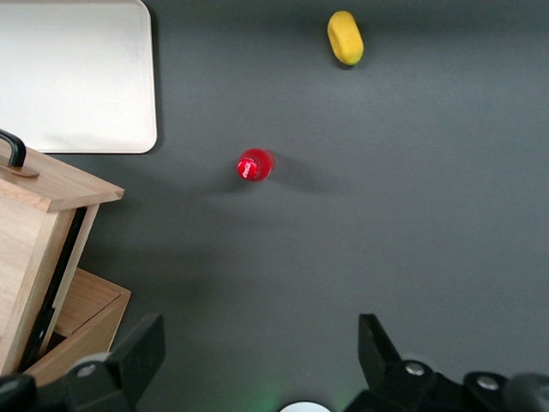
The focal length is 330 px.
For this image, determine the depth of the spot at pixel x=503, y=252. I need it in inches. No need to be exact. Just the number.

25

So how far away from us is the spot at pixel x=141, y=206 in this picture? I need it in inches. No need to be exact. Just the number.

25

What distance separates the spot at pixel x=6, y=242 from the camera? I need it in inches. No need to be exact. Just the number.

16

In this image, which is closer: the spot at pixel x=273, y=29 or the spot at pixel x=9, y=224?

spot at pixel x=9, y=224

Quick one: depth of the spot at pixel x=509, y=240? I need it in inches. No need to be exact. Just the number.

25

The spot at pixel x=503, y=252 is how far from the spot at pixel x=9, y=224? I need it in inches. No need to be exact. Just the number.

32

